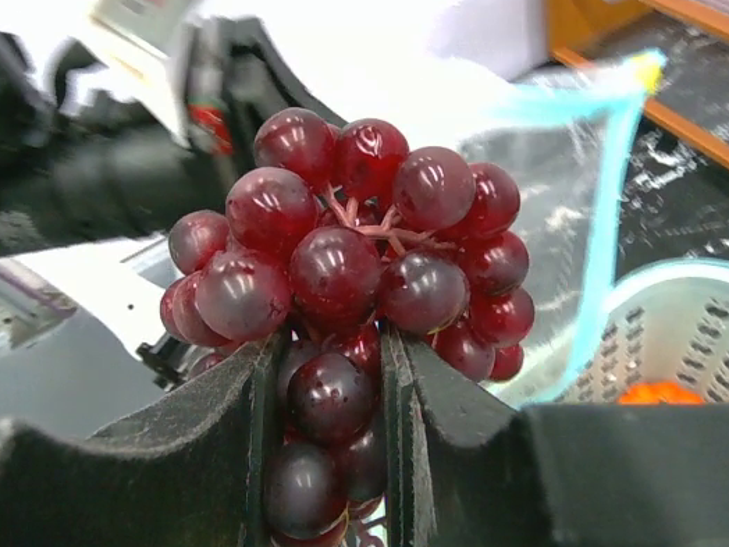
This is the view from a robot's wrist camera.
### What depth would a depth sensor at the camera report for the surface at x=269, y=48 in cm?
21.5 cm.

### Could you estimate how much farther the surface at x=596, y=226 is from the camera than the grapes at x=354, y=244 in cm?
12.8 cm.

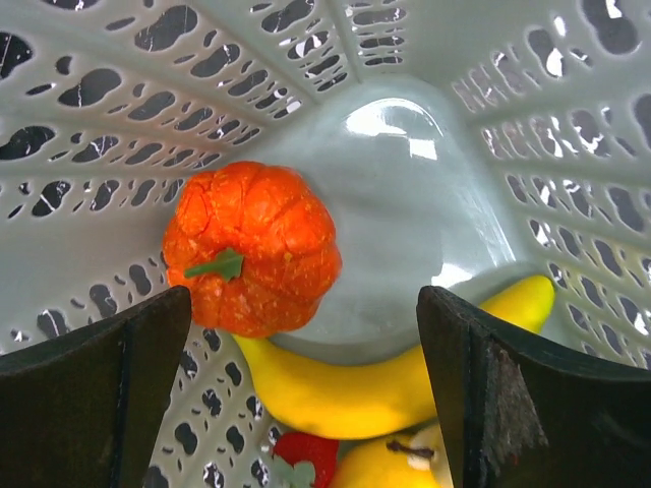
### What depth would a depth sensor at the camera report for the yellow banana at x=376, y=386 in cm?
18.8 cm.

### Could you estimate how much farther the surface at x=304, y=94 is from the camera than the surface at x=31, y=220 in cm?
4.2 cm.

